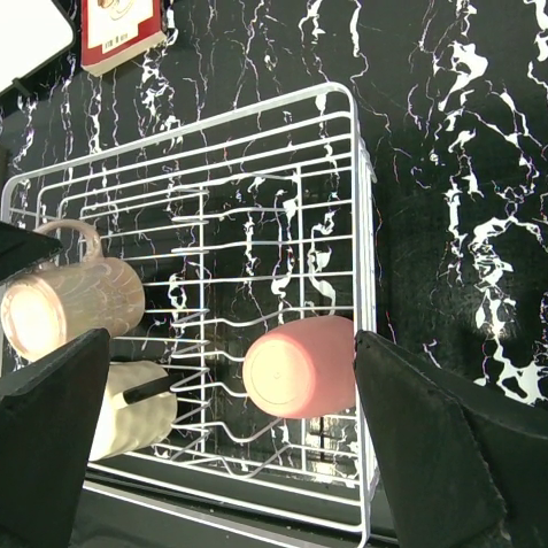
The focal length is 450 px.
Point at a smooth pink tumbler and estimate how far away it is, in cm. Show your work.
Position in the image: (299, 367)
Opposite edges: (298, 321), (298, 417)
Apparent span = 417 − 321 = 96 px
Physical span ≈ 6.2 cm
Distance = focal length × physical span / apparent span = 450 × 6.2 / 96 = 29.1 cm
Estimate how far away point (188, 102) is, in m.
0.52
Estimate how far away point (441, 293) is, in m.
0.36
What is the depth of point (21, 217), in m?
0.68
